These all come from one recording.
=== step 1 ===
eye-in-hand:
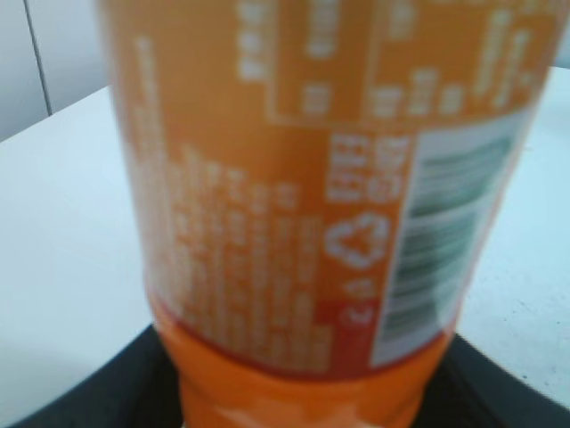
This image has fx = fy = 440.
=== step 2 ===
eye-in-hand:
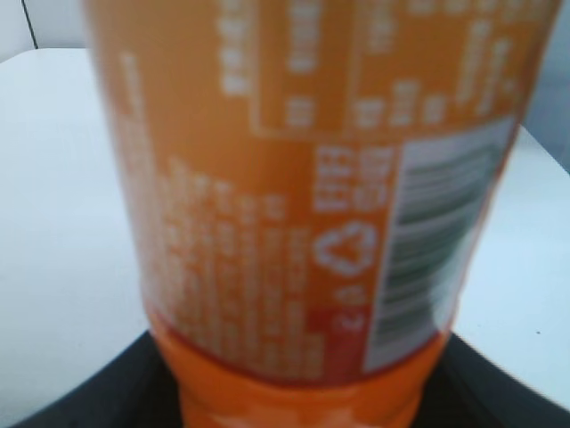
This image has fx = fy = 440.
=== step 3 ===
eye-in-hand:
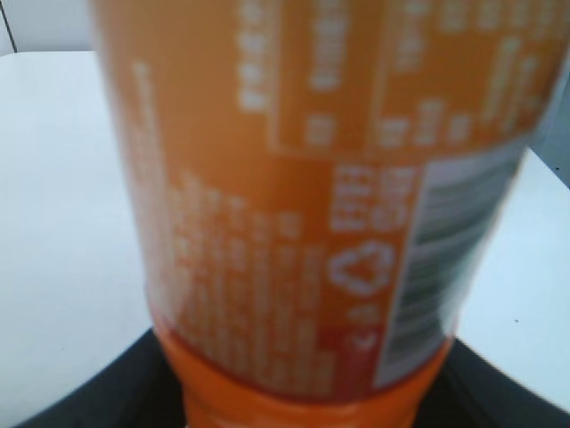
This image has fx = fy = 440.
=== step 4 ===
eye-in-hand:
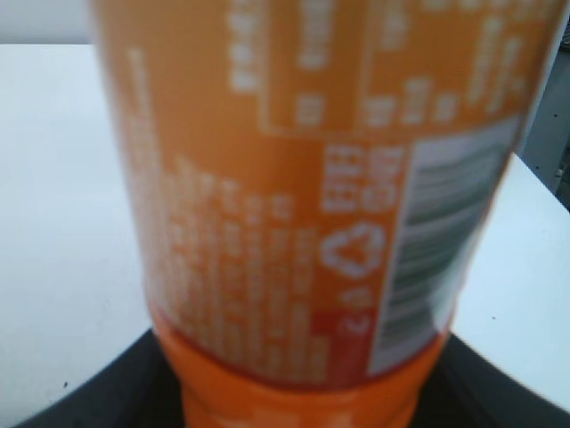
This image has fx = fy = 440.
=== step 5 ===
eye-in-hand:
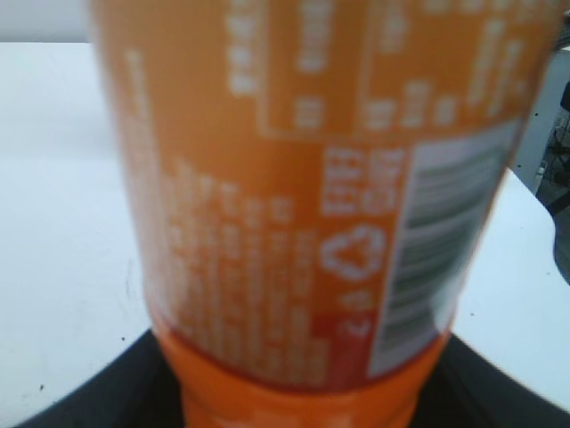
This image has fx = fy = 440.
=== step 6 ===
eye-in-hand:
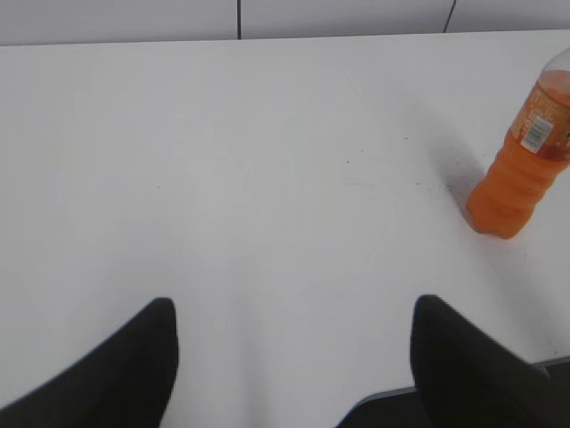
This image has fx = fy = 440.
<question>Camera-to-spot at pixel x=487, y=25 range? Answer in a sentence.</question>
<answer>It's about 30.0in away.</answer>
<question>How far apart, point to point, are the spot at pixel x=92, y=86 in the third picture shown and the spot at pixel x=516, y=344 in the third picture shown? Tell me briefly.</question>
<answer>Straight line: 18.7in.</answer>
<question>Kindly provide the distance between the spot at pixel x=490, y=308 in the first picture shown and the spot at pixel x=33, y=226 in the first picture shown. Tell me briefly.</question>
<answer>Roughly 10.2in.</answer>
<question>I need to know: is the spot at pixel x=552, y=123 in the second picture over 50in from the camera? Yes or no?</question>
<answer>no</answer>
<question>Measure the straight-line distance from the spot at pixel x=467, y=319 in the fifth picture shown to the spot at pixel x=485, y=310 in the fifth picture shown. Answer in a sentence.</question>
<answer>It comes to 0.5in.</answer>
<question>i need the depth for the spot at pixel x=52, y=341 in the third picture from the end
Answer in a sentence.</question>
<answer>The spot at pixel x=52, y=341 in the third picture from the end sits about 8.1in away.</answer>
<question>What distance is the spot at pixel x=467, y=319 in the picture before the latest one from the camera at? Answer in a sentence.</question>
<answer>The spot at pixel x=467, y=319 in the picture before the latest one sits about 8.7in away.</answer>
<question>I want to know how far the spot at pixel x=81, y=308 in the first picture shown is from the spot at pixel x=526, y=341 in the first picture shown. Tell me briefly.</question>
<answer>roughly 8.6in</answer>
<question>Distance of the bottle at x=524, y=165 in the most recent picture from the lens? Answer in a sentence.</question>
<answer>It's roughly 15.7in from the lens.</answer>
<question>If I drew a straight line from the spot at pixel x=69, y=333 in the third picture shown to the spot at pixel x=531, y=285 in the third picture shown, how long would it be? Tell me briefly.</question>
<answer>Approximately 9.4in.</answer>
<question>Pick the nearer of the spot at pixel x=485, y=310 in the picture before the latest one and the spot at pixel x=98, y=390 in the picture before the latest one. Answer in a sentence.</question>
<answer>The spot at pixel x=98, y=390 in the picture before the latest one sits closer.</answer>
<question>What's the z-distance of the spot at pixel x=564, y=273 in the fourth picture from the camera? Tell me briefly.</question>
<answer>About 9.7in.</answer>
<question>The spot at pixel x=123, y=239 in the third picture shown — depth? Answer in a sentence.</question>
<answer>It's about 10.7in away.</answer>
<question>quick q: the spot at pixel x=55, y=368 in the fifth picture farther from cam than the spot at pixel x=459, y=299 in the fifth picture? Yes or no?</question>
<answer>no</answer>
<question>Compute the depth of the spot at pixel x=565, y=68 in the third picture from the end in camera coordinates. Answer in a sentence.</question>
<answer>The depth is 42.0in.</answer>
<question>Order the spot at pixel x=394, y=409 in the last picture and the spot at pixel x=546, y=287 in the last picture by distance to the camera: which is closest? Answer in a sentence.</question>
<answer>The spot at pixel x=394, y=409 in the last picture is the nearer one.</answer>
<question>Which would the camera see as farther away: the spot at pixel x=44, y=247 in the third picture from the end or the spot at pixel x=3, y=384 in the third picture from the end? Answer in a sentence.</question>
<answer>The spot at pixel x=44, y=247 in the third picture from the end, it's more distant.</answer>
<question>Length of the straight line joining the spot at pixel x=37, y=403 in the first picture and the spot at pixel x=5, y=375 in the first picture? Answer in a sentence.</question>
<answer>They're about 0.8in apart.</answer>
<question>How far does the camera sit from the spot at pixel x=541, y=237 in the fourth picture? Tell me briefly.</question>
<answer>Somewhere near 10.7in.</answer>
